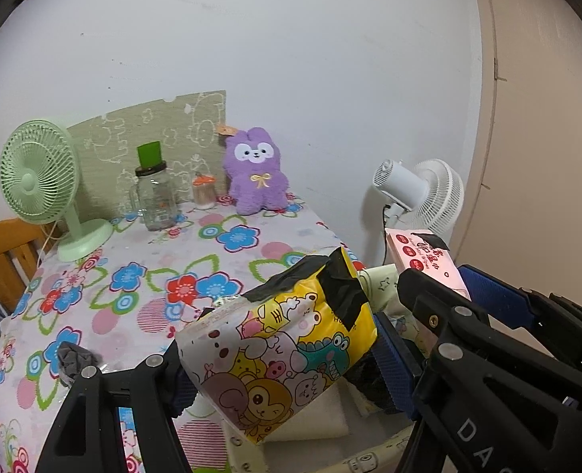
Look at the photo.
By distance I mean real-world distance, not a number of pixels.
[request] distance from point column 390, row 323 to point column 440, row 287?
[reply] 2.8cm
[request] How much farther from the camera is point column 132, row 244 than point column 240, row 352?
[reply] 37.6cm
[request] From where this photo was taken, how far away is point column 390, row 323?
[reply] 9.9cm
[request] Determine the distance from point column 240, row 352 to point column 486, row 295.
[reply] 12.6cm
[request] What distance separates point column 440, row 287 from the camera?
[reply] 8.7cm
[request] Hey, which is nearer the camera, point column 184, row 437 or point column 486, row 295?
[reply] point column 486, row 295
